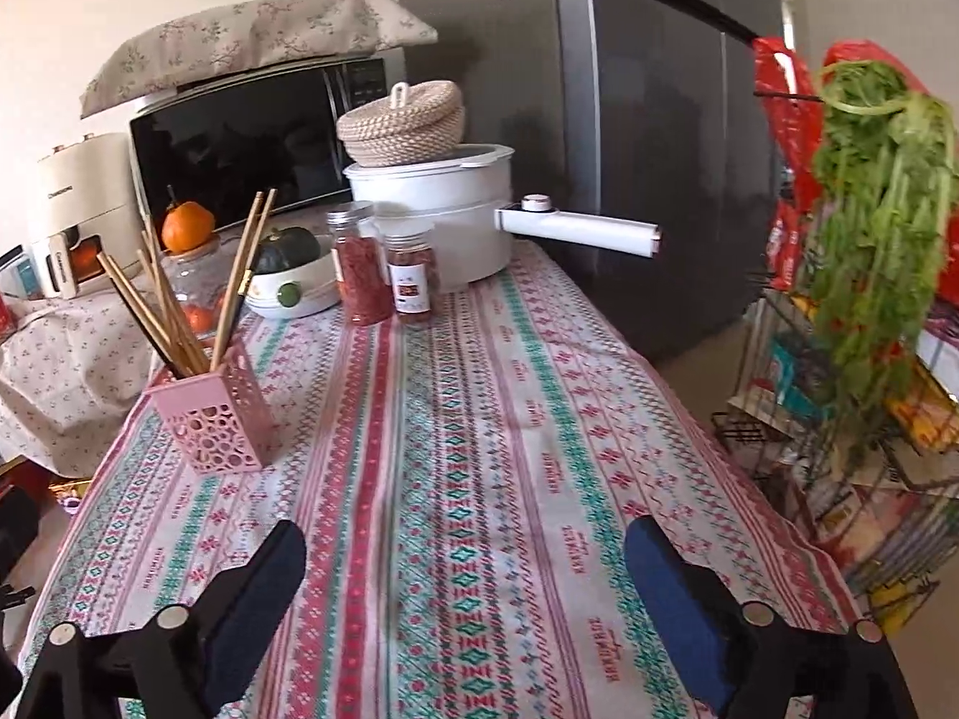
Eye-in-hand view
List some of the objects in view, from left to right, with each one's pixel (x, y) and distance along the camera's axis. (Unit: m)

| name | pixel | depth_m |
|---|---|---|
| wooden chopstick | [148, 323] | 0.312 |
| orange pumpkin | [186, 226] | 0.502 |
| black microwave oven | [214, 144] | 0.547 |
| wooden chopstick | [225, 321] | 0.316 |
| white bowl | [316, 282] | 0.547 |
| glass spice jar | [365, 293] | 0.531 |
| glass spice jar | [410, 257] | 0.479 |
| woven basket | [420, 122] | 0.456 |
| white electric pot | [466, 195] | 0.518 |
| red plastic bag | [784, 248] | 0.314 |

